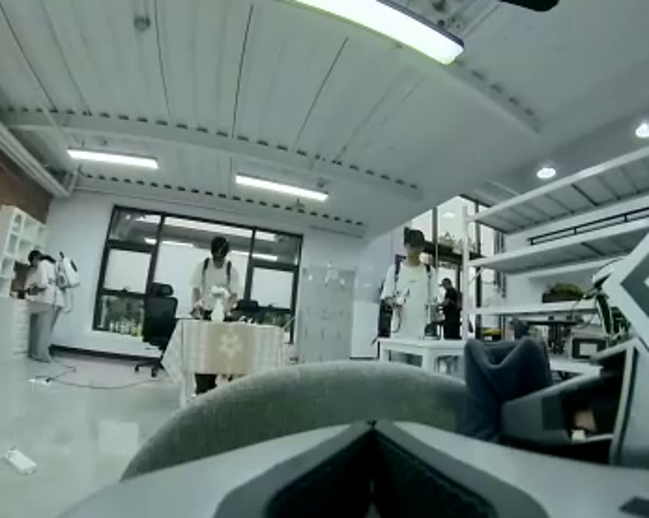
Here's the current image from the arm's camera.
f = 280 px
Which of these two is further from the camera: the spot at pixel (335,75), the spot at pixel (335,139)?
The spot at pixel (335,139)
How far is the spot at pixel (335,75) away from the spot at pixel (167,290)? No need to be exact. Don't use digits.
Three hundred fifty-seven centimetres
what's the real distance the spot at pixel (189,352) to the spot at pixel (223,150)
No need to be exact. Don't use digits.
Two hundred twenty-nine centimetres
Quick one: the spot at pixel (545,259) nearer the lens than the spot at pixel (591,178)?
No
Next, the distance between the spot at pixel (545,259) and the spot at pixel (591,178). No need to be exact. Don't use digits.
Seventy-one centimetres
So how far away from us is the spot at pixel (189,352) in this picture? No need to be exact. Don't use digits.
One hundred ninety-six centimetres
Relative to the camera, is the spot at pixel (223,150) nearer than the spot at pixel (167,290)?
Yes
